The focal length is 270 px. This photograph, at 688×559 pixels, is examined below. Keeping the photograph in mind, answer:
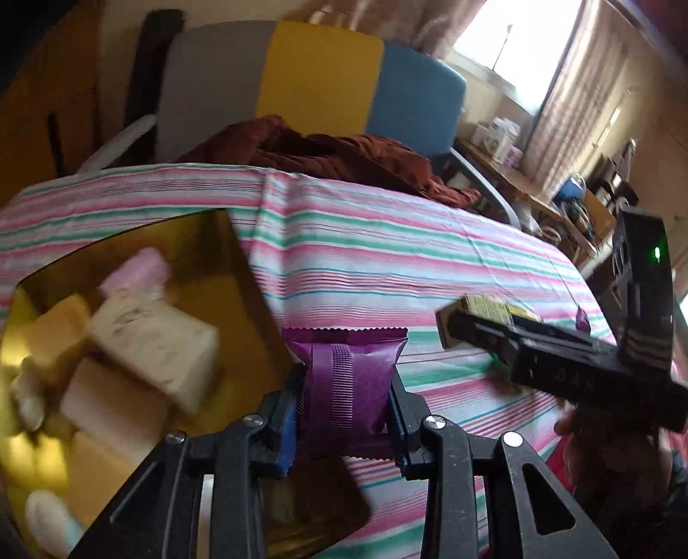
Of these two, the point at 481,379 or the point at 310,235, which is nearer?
the point at 481,379

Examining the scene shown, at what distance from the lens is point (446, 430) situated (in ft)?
0.229

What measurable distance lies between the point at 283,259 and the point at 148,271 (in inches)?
5.80

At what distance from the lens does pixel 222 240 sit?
0.790 ft

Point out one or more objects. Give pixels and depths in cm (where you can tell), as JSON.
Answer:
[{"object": "purple packet", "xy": [346, 383], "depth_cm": 9.2}, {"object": "open box", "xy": [241, 275]}]

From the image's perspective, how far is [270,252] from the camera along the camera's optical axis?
28.1cm

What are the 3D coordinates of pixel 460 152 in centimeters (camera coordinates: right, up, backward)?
(58.7, 73.8, -107.6)

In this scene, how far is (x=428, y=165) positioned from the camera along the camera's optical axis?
547 mm

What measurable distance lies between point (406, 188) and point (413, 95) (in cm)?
55.3

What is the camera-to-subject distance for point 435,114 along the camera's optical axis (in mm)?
760

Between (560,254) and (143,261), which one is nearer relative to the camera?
(143,261)

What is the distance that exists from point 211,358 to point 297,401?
10.1 cm

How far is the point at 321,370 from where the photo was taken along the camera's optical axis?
0.306ft

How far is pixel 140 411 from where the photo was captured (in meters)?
0.133

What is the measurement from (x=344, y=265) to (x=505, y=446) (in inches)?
9.98

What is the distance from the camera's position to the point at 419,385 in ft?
0.740

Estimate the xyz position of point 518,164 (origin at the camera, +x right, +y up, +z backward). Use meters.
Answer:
(1.043, 0.806, -1.158)

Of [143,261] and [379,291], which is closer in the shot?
[143,261]
